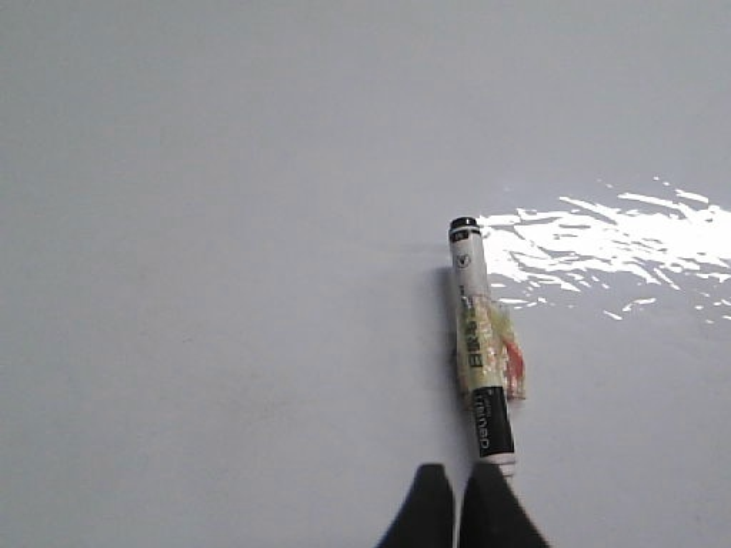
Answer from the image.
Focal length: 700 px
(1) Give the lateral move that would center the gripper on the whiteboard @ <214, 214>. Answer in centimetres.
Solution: 11.6 centimetres left
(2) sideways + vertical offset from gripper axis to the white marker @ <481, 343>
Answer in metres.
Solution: 0.013 metres right; 0.045 metres down
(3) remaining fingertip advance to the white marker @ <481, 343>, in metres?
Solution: ~0.178 metres
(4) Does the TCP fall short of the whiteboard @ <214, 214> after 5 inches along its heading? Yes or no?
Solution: yes
